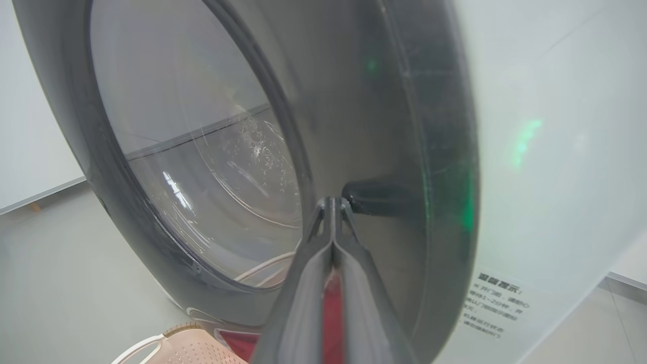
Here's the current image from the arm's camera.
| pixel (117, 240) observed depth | 64 centimeters |
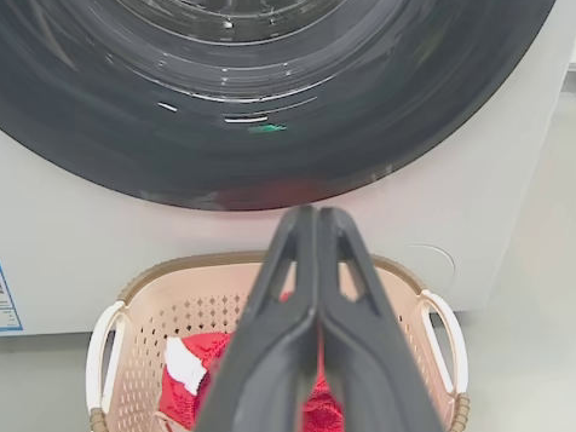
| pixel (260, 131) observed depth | 44 centimeters |
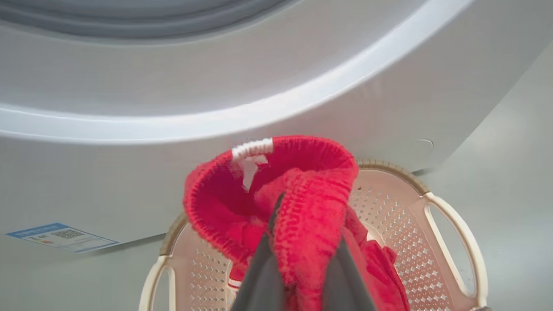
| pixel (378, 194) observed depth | 27 centimeters |
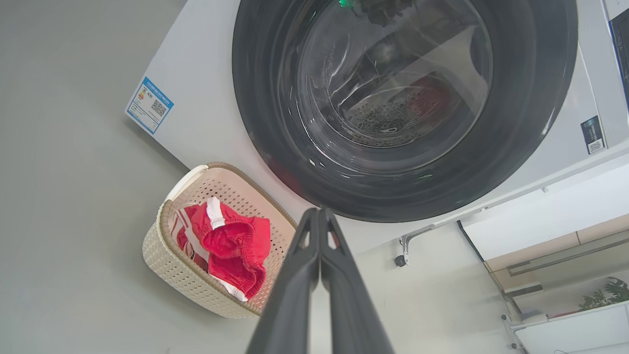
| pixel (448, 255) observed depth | 204 centimeters |
